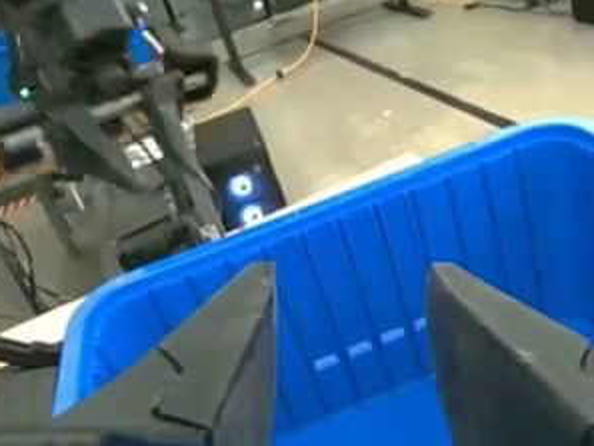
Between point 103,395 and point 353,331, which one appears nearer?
point 103,395

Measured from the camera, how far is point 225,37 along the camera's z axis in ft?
15.161

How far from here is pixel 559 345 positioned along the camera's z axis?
7.5 cm

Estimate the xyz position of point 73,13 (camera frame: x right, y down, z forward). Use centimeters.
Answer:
(-16.4, -15.4, 47.0)

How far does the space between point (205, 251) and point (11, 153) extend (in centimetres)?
16.6

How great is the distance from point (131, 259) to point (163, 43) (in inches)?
10.73

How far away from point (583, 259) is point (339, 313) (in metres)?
0.218

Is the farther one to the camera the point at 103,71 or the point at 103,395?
the point at 103,71

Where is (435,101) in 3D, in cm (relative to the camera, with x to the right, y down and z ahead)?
(68.9, -61.3, 322.4)

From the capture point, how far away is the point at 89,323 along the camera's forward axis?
49.9 cm

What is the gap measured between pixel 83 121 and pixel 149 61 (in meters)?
0.078

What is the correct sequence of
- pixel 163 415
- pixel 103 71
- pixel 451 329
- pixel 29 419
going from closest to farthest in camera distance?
1. pixel 163 415
2. pixel 451 329
3. pixel 103 71
4. pixel 29 419

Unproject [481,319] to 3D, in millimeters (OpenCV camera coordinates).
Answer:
(23, 12, 84)

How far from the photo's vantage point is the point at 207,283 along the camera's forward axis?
546 millimetres

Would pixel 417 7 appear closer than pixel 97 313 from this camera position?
No

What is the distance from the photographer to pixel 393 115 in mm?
3221

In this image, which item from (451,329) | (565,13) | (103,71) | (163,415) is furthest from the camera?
(565,13)

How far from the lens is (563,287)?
0.587m

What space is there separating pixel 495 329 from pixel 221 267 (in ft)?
1.544

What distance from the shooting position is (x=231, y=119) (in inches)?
100.48

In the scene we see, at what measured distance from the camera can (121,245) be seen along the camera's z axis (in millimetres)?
708

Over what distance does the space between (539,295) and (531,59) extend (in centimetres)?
312.1

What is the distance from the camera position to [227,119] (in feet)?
8.418
